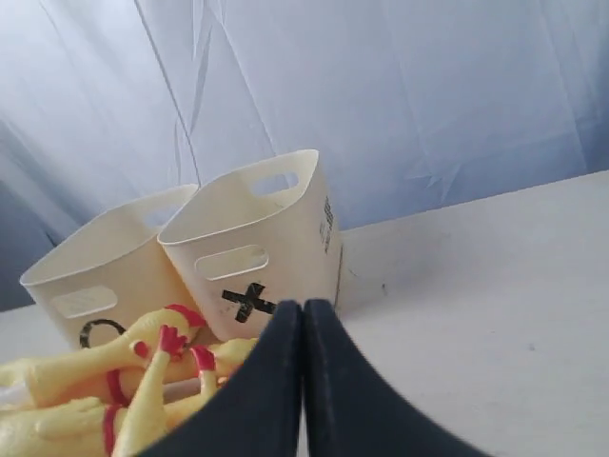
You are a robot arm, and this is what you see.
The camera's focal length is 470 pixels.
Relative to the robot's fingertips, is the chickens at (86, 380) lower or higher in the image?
lower
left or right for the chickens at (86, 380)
left
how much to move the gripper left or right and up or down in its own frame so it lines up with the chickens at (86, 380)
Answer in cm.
left: 19.8, then down: 23.2
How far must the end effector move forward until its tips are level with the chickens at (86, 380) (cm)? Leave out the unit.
25.8
